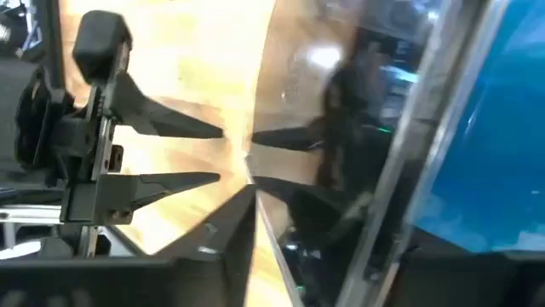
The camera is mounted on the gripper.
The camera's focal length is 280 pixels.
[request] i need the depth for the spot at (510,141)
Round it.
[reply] 11 cm
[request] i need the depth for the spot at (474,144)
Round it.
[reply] 12 cm
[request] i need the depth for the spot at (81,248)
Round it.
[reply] 16 cm
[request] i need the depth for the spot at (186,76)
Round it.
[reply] 24 cm
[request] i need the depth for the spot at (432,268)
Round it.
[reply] 5 cm
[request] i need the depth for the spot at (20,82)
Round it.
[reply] 13 cm
